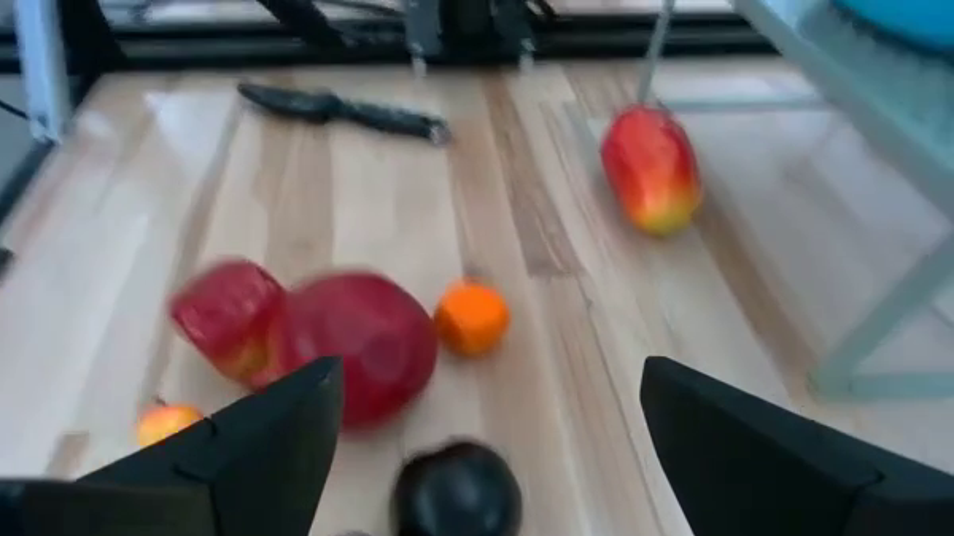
Q1. For the dark purple fruit seen at <457, 498> and the red speckled fruit seen at <647, 158> to be equally far from the camera by moving only the dark purple fruit seen at <457, 498>, should the dark purple fruit seen at <457, 498> go away from the camera or toward the camera?
A1. Away from the camera

Q2. First claim: the red speckled fruit seen at <647, 158> is closer to the camera than the dark purple fruit seen at <457, 498>. Second claim: the dark purple fruit seen at <457, 498> is closer to the camera than the red speckled fruit seen at <647, 158>. Which should be rejected, the first claim or the second claim?
A2. The first claim

Q3. In the camera's view, would moving the gripper a little to the right bring it sideways nearer to the red speckled fruit seen at <647, 158>?
A3. Yes

Q4. Suppose a gust pushed the orange fruit seen at <471, 312> rightward in the camera's view. Would that bring it nearer to the red speckled fruit seen at <647, 158> side to side?
A4. Yes

